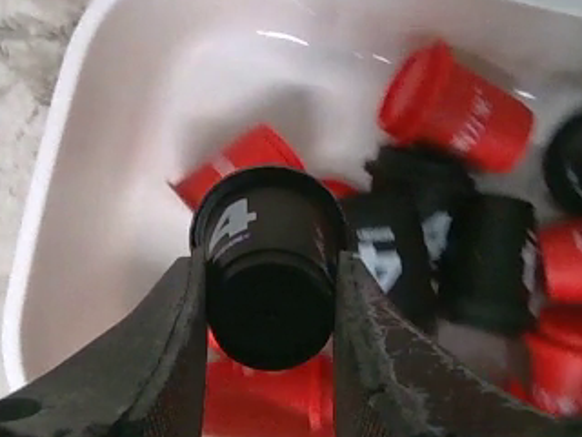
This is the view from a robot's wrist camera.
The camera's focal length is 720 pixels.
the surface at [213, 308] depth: 12.9cm
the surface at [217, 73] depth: 25.0cm
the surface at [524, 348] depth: 24.7cm
